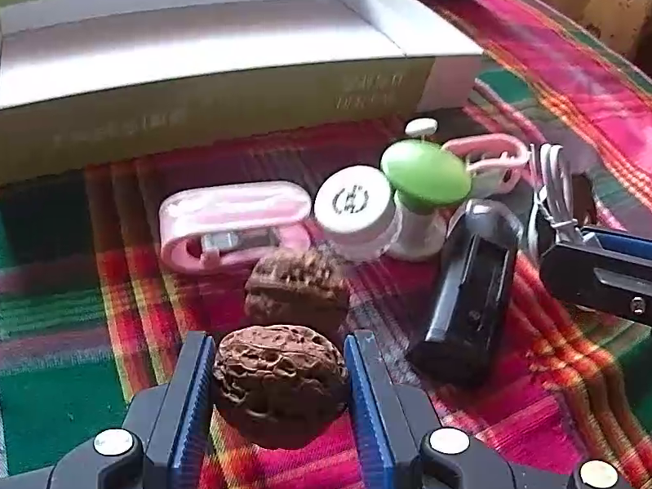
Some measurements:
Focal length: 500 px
**Given a 0.4 inches finger opening, is the pink case located at column 234, row 224 too wide?
A. No
B. Yes**
B. Yes

**If the pink case located at column 234, row 224 were picked up and set down at the white round jar, which way would it have moved across the image: left or right?
A. left
B. right**
B. right

**Please state whether the brown walnut is down or up from the pink case located at column 234, row 224 in the image frame.
A. down
B. up**
A. down

